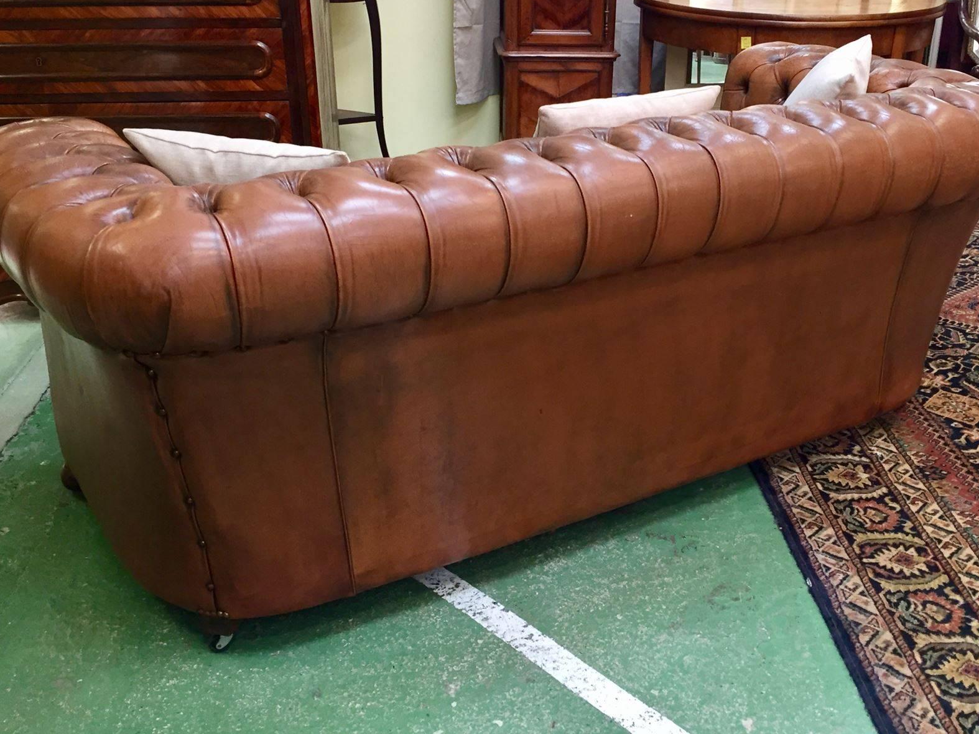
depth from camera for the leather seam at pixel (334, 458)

228.2 cm

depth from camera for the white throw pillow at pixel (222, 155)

227.7 cm

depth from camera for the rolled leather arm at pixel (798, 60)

310.7 cm

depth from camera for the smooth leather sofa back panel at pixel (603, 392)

250.8 cm

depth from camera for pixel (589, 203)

219.9 cm

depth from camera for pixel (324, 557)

235.9 cm

